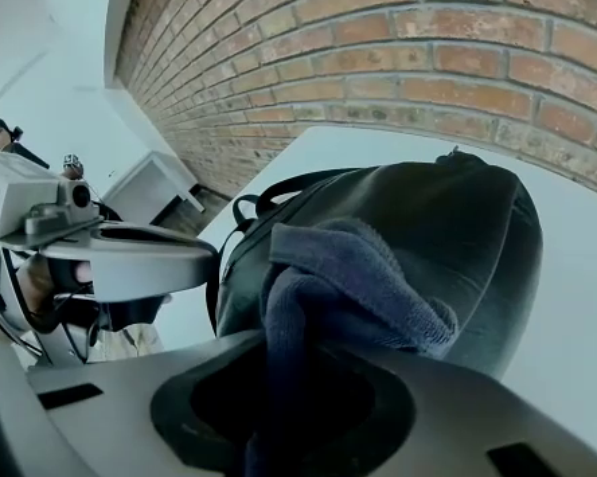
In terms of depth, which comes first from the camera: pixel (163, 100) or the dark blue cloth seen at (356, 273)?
the dark blue cloth seen at (356, 273)
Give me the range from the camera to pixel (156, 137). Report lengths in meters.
about 1.594m
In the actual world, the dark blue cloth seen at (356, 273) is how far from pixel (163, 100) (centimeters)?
about 150.8cm
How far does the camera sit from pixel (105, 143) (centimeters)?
about 129.2cm
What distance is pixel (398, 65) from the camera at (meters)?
about 0.276m
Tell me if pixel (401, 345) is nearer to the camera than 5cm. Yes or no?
no
